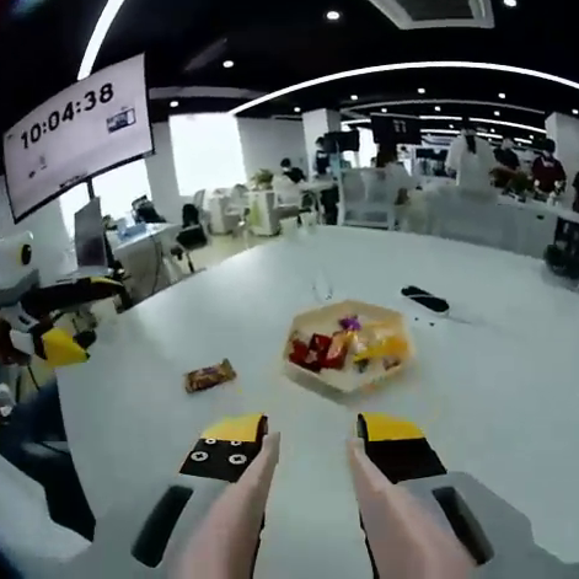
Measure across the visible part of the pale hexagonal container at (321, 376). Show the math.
Real size ≈ 19.6 cm
Opposite edges: (290, 329), (406, 361)
Apparent size = √((406 - 290)² + (361 - 329)²) = 120 px
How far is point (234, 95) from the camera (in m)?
3.769
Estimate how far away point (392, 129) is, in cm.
231.9
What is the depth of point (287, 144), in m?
5.797
